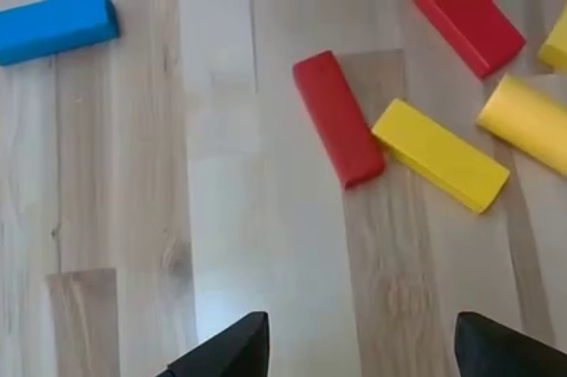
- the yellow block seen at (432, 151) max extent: 75mm
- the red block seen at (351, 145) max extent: 77mm
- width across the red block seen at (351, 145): 26mm
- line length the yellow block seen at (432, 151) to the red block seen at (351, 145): 44mm
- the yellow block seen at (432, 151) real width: 27mm
